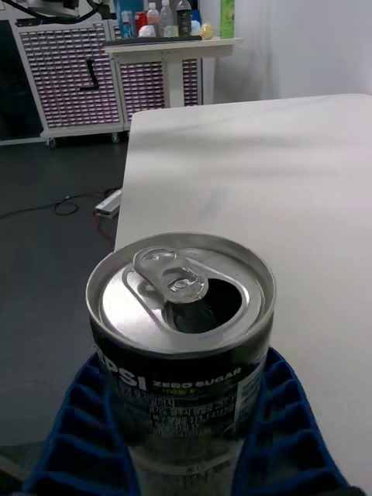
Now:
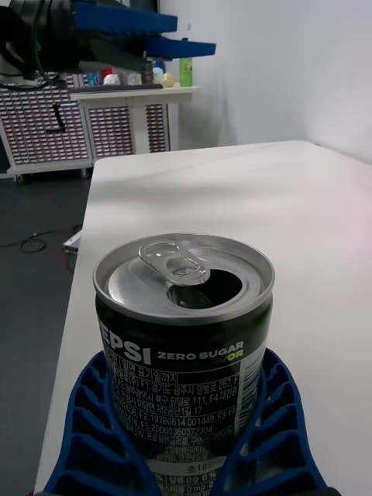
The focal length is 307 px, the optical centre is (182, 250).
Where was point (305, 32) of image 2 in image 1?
out of view
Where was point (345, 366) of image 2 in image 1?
out of view
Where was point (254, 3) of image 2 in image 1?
out of view
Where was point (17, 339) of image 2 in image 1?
[52, 296]
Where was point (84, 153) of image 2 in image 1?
[116, 116]
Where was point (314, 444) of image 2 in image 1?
out of view
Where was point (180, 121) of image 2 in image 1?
[216, 80]
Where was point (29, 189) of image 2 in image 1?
[62, 153]
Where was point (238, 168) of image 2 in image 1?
[288, 121]
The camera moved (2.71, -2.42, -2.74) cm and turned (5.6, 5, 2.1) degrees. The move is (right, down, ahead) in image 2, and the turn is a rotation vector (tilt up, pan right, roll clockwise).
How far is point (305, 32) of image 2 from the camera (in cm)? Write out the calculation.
Same point in image 1: out of view, so can't triangulate
Depth by eye: about 82.6 cm
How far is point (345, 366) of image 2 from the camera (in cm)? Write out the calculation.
Same point in image 1: out of view, so can't triangulate
Depth by eye: about 22.9 cm
